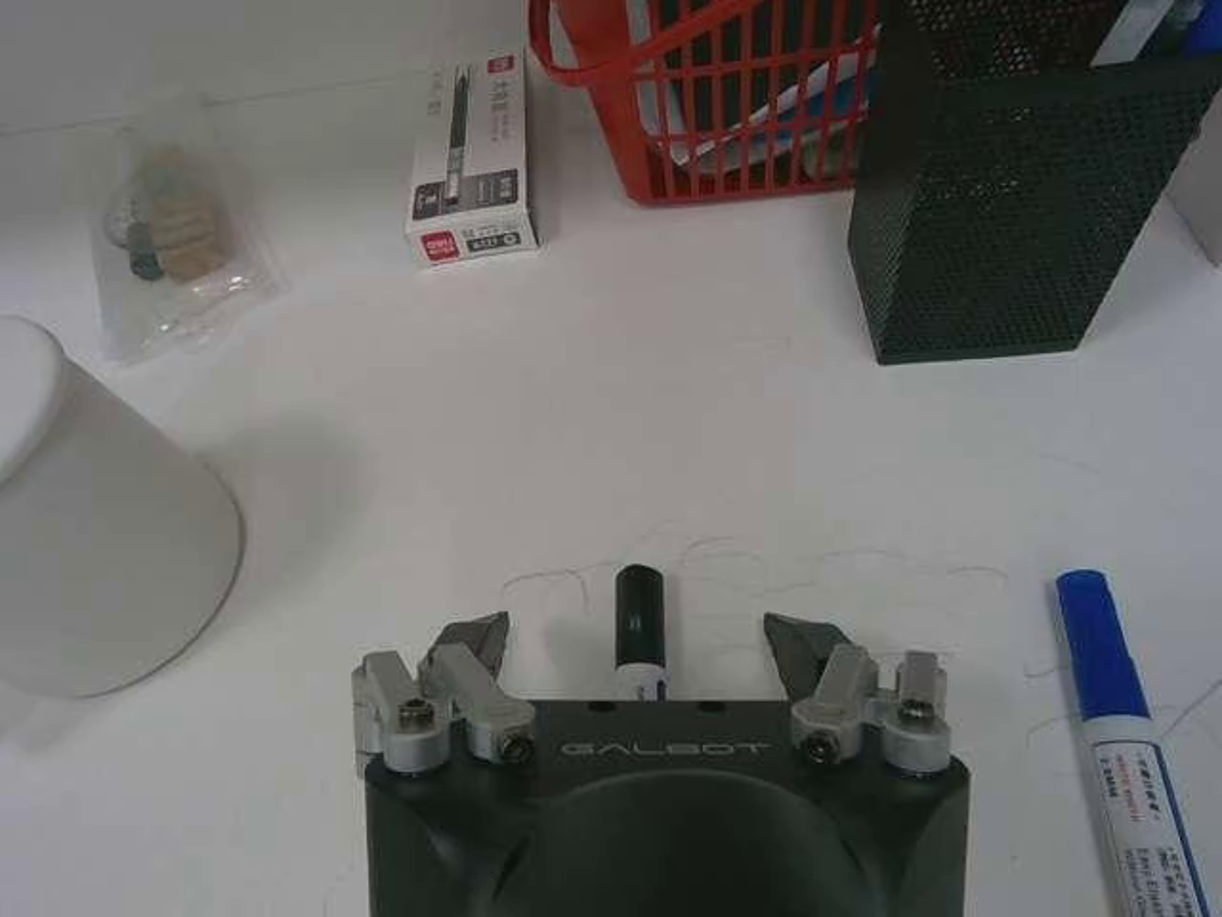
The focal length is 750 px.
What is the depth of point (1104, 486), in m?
0.242
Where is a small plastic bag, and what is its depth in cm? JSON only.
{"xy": [168, 237], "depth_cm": 36.8}
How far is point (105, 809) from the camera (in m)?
0.231
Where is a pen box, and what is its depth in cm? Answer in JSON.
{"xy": [474, 161], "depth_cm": 35.7}
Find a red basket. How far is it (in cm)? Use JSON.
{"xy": [711, 98], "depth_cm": 29.8}
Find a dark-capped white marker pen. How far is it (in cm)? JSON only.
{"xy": [640, 616], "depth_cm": 22.3}
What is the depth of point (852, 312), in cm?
29.9
